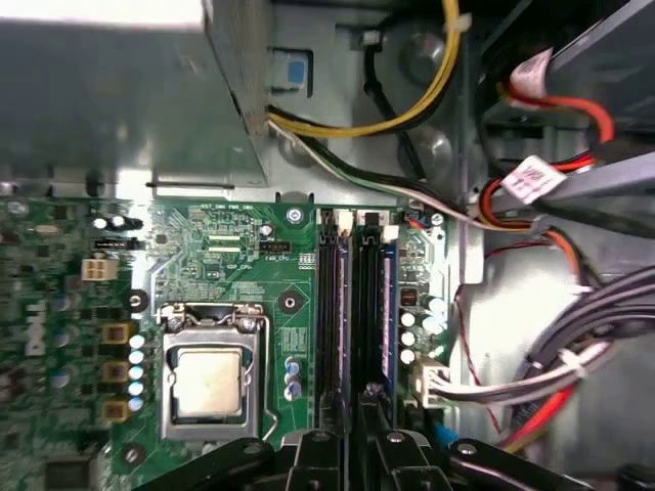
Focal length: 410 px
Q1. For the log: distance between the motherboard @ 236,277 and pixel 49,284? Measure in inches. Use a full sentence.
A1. The distance separating the motherboard @ 236,277 and pixel 49,284 is roughly 4 in.

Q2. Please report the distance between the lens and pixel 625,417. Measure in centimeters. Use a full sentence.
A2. Pixel 625,417 lies at roughly 24 cm from the camera.

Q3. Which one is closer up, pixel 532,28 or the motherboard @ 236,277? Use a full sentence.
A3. Between the motherboard @ 236,277 and pixel 532,28, the nearer to the camera turns out to be pixel 532,28.

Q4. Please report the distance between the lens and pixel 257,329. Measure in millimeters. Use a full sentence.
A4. From the viewpoint of this photo, pixel 257,329 is 198 mm away.

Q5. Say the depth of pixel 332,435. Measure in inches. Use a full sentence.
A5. From the viewpoint of this photo, pixel 332,435 is 4 in away.

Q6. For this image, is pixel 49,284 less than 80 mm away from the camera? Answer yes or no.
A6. No.

